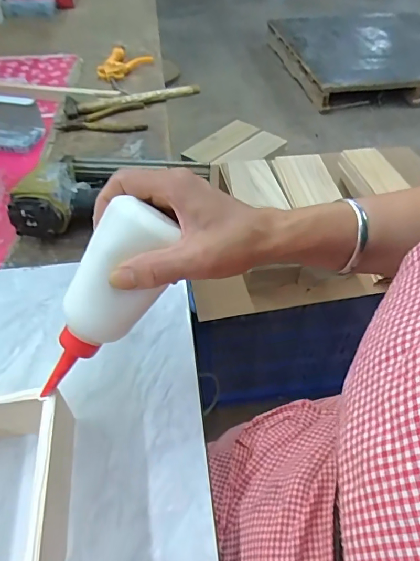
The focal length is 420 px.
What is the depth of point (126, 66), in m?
0.867
